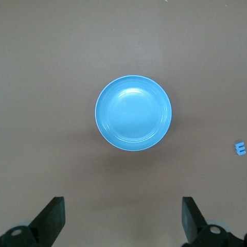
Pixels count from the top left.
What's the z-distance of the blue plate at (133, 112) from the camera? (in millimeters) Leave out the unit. 534
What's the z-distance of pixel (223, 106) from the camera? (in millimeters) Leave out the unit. 525
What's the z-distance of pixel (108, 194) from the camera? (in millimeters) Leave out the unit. 582
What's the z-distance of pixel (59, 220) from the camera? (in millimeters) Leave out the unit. 146
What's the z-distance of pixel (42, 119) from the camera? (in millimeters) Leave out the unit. 551
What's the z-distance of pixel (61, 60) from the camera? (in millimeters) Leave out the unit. 522
